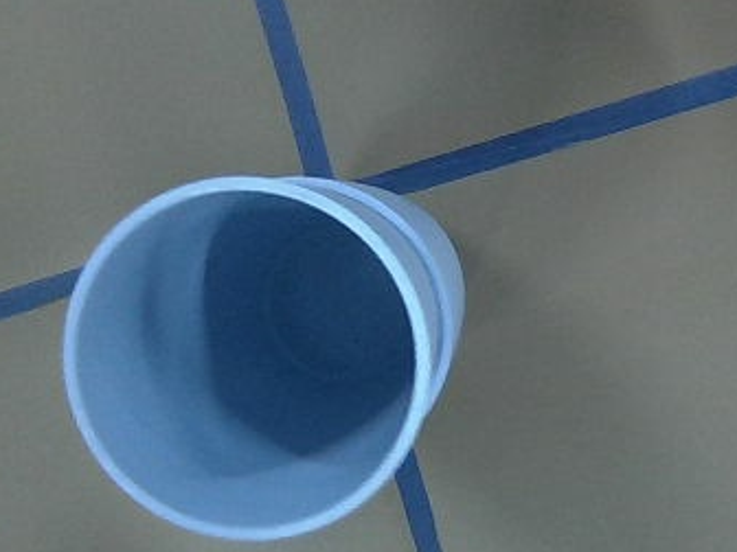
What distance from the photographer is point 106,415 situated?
0.258 meters

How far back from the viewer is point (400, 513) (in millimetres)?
378

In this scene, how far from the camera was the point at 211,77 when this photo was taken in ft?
1.224

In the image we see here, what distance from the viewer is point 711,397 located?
0.345 metres

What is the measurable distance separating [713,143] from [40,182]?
24.3 cm

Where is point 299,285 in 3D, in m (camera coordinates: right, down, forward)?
(-0.025, 0.004, 0.371)

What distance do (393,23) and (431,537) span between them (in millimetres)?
186

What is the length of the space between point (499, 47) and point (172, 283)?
0.456 ft

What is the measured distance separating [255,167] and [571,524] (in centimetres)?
17.2

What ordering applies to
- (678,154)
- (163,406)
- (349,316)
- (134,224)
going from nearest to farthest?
(134,224) → (163,406) → (678,154) → (349,316)

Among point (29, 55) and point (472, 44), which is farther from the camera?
point (29, 55)

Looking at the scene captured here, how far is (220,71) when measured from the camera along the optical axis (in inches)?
14.65

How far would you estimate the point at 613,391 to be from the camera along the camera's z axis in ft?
1.159

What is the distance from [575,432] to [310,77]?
0.515ft

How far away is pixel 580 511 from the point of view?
0.361 m

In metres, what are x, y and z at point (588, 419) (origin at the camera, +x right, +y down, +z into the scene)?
(0.078, 0.051, 0.357)

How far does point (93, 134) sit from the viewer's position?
0.386m

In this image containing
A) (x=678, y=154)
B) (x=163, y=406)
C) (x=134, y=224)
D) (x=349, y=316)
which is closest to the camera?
(x=134, y=224)

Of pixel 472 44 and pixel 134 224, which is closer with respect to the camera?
pixel 134 224

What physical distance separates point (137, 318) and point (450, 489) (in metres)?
0.148

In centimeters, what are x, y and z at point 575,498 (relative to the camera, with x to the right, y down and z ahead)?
(7.5, 8.1, 36.1)

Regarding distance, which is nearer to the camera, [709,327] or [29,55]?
[709,327]

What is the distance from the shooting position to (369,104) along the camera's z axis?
14.22 inches
